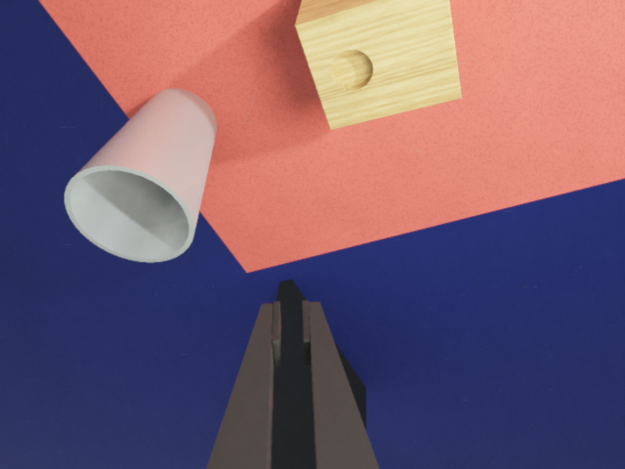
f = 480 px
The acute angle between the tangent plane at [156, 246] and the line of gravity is 6 deg.
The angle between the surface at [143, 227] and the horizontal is 84 deg.
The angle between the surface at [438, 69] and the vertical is 90 deg.
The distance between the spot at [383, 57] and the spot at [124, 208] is 7.2 inches.
